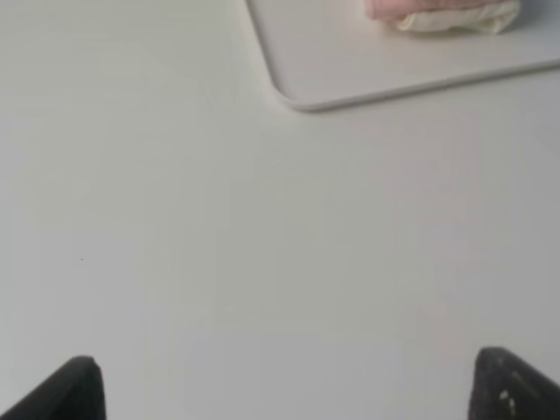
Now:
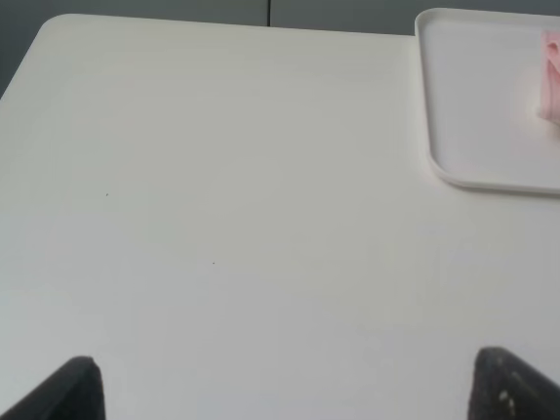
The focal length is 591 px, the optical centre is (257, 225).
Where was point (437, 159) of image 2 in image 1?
[280, 88]
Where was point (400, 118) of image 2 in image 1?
[235, 53]
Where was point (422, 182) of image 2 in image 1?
[272, 115]
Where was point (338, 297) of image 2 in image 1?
[217, 259]
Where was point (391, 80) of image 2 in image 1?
[216, 13]
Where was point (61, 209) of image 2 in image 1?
out of view
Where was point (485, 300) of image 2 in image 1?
[355, 219]
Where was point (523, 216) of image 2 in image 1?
[373, 124]
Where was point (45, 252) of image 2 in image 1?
out of view
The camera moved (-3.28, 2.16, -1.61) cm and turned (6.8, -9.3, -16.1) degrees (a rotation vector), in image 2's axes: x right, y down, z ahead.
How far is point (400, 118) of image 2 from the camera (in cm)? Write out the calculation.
In image 1: (235, 53)
Lens distortion: small
Without the rotation = (235, 53) rotated by (-6.8, 9.3, 16.1) degrees = (368, 138)
Disparity in x = 368 - 400 = -32 px
Pixels from centre = 368 - 257 = 111 px
Depth = (focal length * move right - pixels from centre * move ahead) / disparity = (591 * (-3.28) - 111 * (-1.61)) / (-32) = (-1938.48 - (-178.71)) / (-32) = -1759.77 / (-32) = 55.0 cm
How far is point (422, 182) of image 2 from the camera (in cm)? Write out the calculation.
In image 1: (272, 115)
Lens distortion: small
Without the rotation = (272, 115) rotated by (-6.8, 9.3, 16.1) degrees = (388, 206)
Disparity in x = 388 - 422 = -34 px
Pixels from centre = 388 - 257 = 131 px
Depth = (focal length * move right - pixels from centre * move ahead) / disparity = (591 * (-3.28) - 131 * (-1.61)) / (-34) = (-1938.48 - (-210.91)) / (-34) = -1727.57 / (-34) = 50.8 cm
